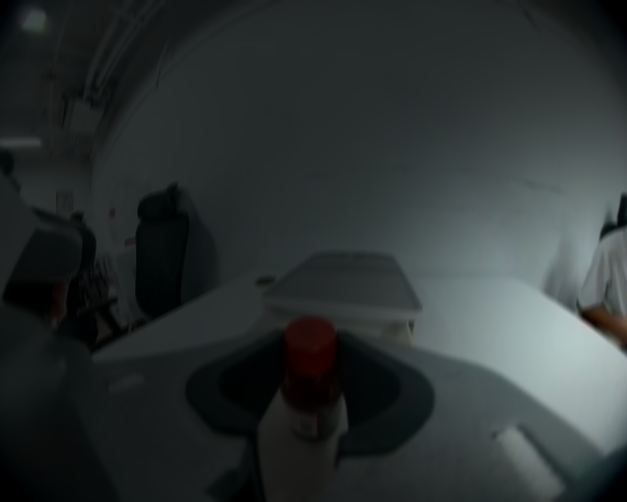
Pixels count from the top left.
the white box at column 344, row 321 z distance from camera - 188 mm
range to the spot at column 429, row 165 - 390 mm
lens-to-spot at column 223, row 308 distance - 344 mm
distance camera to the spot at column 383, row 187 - 447 mm
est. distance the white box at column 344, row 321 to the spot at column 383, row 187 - 411 mm
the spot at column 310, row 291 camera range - 227 mm
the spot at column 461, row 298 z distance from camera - 318 mm
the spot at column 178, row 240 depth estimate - 612 mm
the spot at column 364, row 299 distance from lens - 200 mm
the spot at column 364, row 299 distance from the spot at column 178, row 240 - 786 mm
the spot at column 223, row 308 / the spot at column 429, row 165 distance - 666 mm
